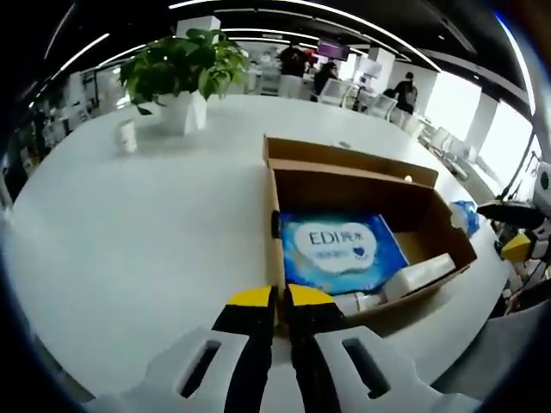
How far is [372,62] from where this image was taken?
102.69 inches

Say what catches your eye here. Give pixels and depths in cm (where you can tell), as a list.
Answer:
- potted plant (182, 74): 29.1 cm
- soft blue pack (340, 249): 19.9 cm
- long white carton (417, 277): 14.5 cm
- open brown shoe box (361, 185): 22.3 cm
- small white cup (127, 137)

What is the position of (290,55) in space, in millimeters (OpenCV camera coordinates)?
(129, -2168, 1978)

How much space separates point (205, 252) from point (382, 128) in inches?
38.52

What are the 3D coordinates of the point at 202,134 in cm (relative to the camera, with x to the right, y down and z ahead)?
(-21.5, -19.2, 43.8)

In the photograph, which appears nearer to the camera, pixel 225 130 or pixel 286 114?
pixel 225 130

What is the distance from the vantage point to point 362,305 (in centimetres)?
15.6

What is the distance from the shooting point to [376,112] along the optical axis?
8.587 ft

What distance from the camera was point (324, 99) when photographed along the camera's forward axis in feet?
7.49

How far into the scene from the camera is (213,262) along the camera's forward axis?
0.657 ft

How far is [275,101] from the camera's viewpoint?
787mm

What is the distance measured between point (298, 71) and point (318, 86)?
0.38 m

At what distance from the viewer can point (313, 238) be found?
20.8 centimetres

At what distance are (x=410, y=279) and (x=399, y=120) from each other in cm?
369.2

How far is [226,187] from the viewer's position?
0.30 m

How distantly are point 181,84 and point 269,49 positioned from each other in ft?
20.43

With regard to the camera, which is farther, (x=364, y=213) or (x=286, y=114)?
(x=286, y=114)

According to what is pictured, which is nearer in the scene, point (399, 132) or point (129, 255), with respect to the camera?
point (129, 255)
